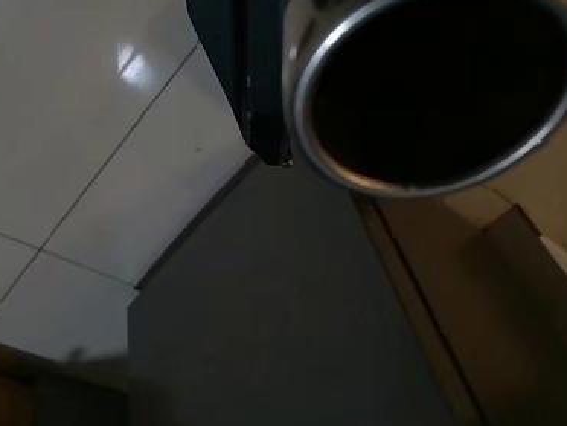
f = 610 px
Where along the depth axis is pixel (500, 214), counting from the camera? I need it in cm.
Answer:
122.5 centimetres
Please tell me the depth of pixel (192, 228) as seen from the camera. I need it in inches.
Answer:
41.6 inches
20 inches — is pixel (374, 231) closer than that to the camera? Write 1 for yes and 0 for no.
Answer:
0
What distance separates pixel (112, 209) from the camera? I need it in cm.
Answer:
101.4 centimetres
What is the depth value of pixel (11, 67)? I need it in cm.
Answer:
82.6 centimetres
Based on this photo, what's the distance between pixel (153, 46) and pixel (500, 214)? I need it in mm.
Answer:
764 millimetres
